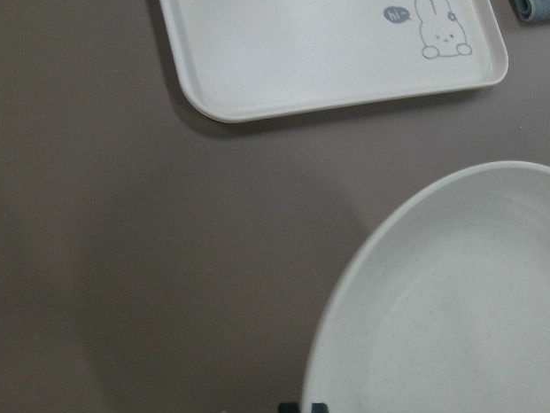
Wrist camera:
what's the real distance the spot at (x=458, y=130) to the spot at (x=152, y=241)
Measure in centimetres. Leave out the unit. 27.3
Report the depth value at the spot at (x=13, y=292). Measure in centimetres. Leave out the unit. 22.4
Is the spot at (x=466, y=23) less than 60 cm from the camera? Yep.
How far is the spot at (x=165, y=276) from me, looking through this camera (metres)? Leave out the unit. 0.253
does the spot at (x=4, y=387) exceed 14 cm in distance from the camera Yep.
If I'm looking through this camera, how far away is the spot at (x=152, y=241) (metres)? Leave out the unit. 0.254
